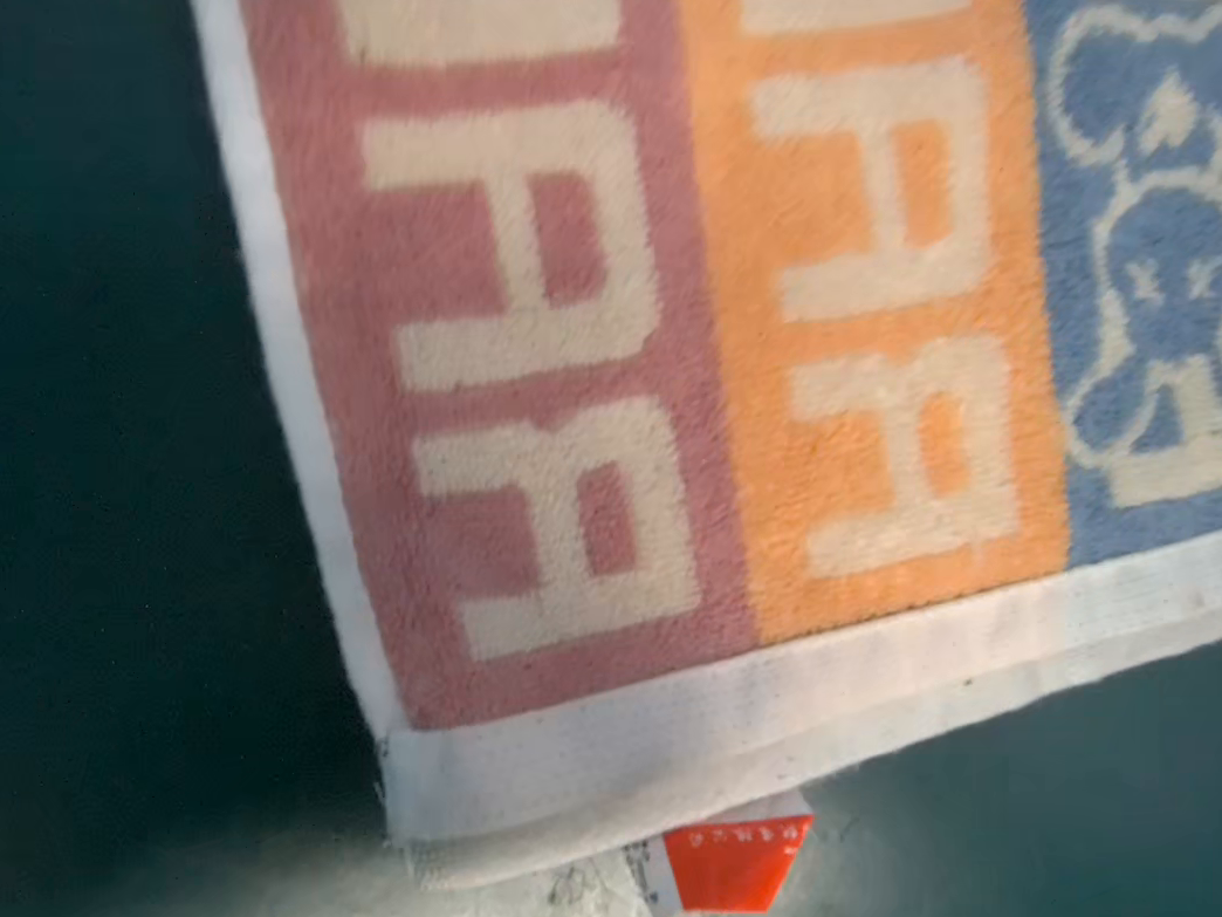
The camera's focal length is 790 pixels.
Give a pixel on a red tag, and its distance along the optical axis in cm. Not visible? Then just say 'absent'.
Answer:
[730, 864], 13.3 centimeters
